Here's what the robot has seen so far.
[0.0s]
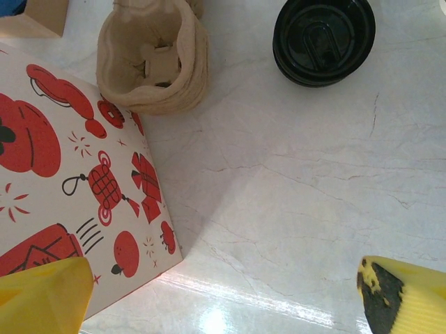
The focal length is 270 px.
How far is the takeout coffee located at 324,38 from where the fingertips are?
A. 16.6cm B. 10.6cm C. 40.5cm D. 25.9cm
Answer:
D
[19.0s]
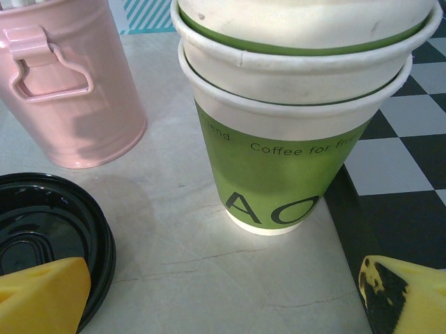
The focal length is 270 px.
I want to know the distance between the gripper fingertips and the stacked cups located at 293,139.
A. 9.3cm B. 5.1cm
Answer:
B
